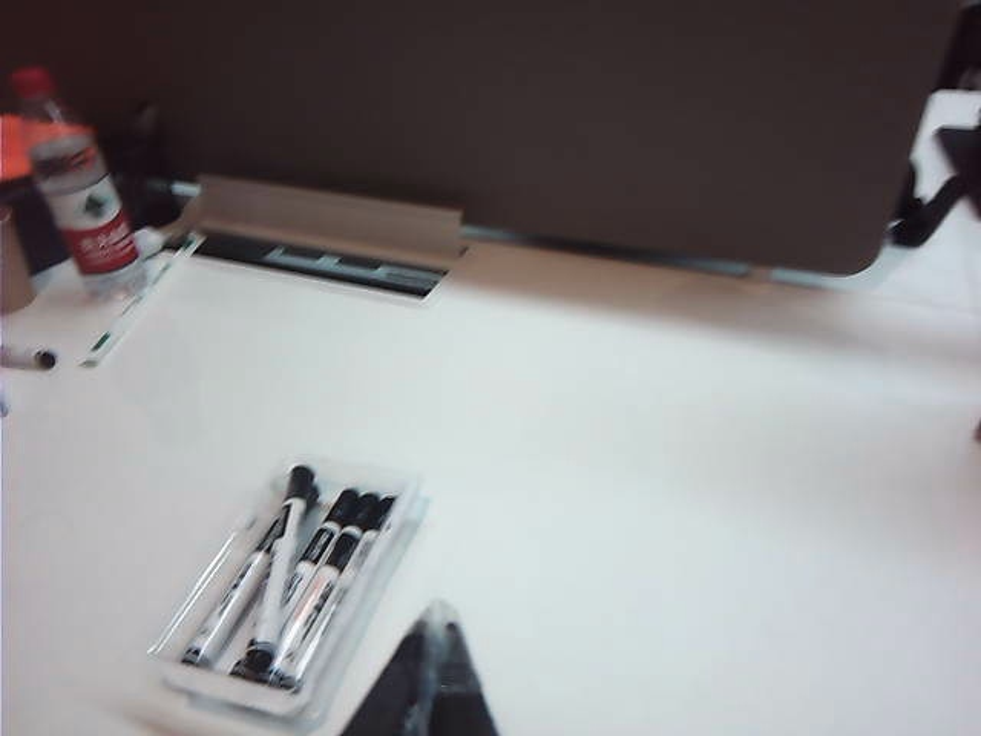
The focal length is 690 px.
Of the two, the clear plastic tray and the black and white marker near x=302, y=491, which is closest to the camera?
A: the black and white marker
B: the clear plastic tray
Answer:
B: the clear plastic tray
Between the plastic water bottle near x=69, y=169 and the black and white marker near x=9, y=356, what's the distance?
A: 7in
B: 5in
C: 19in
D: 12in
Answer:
A: 7in
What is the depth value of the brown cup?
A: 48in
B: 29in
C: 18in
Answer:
B: 29in
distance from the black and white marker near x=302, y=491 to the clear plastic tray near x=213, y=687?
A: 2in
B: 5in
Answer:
B: 5in
